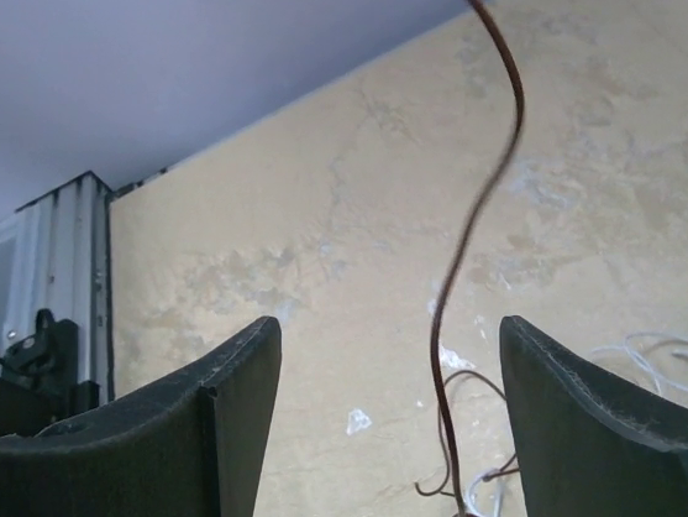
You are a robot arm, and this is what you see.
[request] Camera-to-point (89, 48) range (cm)? No need to be exact.
[reply] roughly 52 cm
[request] Estimate the distance between the camera and point (184, 184). (in cm) No need to be exact.
[reply] roughly 55 cm
[request] Camera-to-point (136, 67) range (cm)? No need to be exact.
[reply] roughly 55 cm
[request] I'm trying to tell which is farther from the camera, point (208, 448) or point (134, 116).
[reply] point (134, 116)
[request] What distance separates point (537, 222) from the camera (cm)? No need to be exact.
[reply] roughly 37 cm
